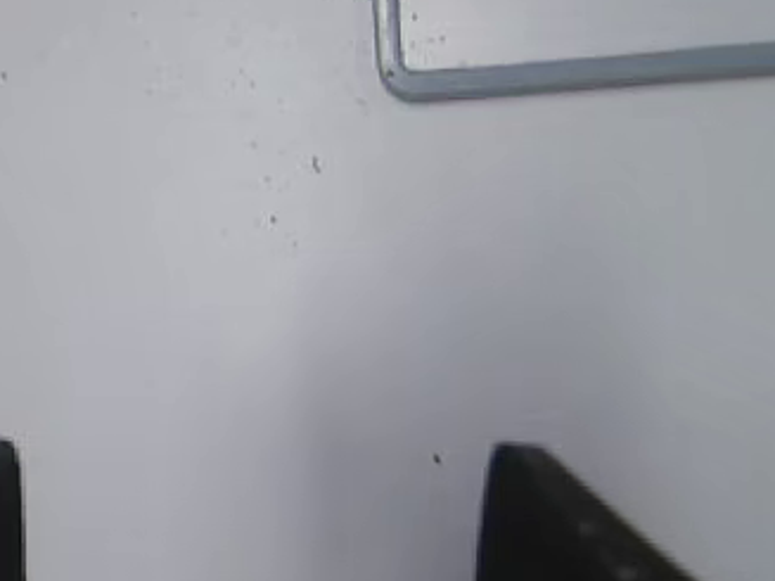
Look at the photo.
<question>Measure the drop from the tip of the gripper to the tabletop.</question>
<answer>About 0.239 meters</answer>
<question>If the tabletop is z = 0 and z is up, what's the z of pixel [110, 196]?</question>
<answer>About 0.000 meters</answer>
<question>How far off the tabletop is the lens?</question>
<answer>About 0.360 meters</answer>
